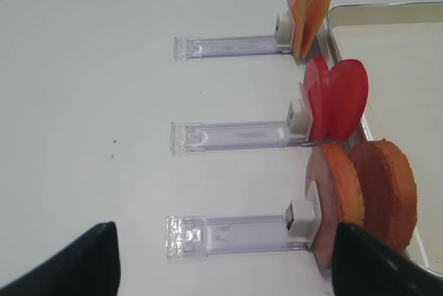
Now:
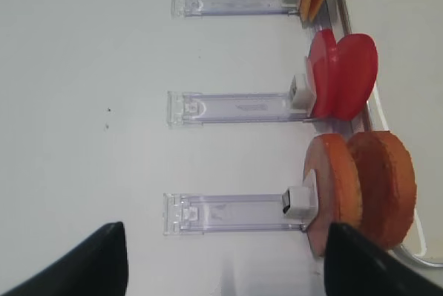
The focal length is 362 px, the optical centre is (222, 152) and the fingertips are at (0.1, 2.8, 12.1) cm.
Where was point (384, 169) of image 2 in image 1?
[383, 170]
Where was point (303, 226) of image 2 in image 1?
[309, 243]
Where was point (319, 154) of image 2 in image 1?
[318, 162]
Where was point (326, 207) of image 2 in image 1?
[329, 214]
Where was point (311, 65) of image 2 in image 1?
[306, 90]
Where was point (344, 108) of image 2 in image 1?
[340, 128]
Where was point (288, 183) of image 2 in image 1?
[290, 199]
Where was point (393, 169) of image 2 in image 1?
[391, 169]
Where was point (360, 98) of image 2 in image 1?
[354, 116]
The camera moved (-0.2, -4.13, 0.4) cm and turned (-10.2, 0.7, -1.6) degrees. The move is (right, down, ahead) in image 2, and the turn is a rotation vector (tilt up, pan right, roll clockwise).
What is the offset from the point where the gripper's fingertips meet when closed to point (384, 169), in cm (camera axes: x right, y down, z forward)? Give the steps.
In image 1: (383, 170)
Lens distortion: small
Without the rotation = (383, 170) rotated by (10.2, -0.7, 1.6) degrees = (379, 110)
Shift in y = 110 - 169 = -59 px
Pixels from centre = 110 - 152 = -42 px
Depth = (focal length * move down - pixels from centre * move ahead) / shift = (362 * (-4.13) - (-42) * 0.4) / (-59) = (-1495.06 - (-16.8)) / (-59) = -1478.26 / (-59) = 25.1 cm
Right of the camera: about 11.1 cm
Down from the camera: about 1.1 cm
From the fingertips = (right, down, depth) - fingertips = (11.1, 1.1, 25.1) - (0.1, 2.8, 12.1) = (11.0, -1.7, 13.0) cm
Between the fingers? no
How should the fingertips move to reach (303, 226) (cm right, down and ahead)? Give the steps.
In image 1: (309, 243)
Lens distortion: small
Without the rotation = (309, 243) rotated by (10.2, -0.7, 1.6) degrees = (300, 179)
Shift in y = 179 - 226 = -47 px
Pixels from centre = 179 - 152 = 27 px
Depth = (focal length * move down - pixels from centre * move ahead) / shift = (362 * (-4.13) - 27 * 0.4) / (-47) = (-1495.06 - 10.8) / (-47) = -1505.86 / (-47) = 32.0 cm
Right of the camera = (x - centre x) * depth / focal length = (303 - 222) * 32.0 / 362 = 7.2 cm
Down from the camera = (y - centre y) * depth / focal length = (226 - 152) * 32.0 / 362 = 6.5 cm
From the fingertips = (right, down, depth) - fingertips = (7.2, 6.5, 32.0) - (0.1, 2.8, 12.1) = (7.1, 3.7, 19.9) cm
Between the fingers? no
